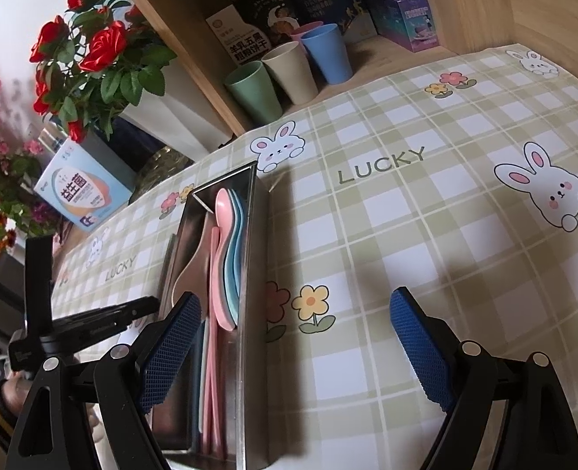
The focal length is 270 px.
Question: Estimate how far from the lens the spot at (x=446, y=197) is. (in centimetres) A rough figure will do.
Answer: About 20 centimetres.

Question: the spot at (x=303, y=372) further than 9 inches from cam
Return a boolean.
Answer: False

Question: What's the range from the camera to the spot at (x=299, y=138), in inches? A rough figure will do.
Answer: About 13 inches.

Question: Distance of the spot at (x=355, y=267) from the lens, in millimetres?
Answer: About 205 millimetres.

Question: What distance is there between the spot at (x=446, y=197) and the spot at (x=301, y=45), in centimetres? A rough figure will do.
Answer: About 35 centimetres.

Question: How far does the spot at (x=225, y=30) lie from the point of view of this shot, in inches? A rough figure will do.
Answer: About 17 inches.

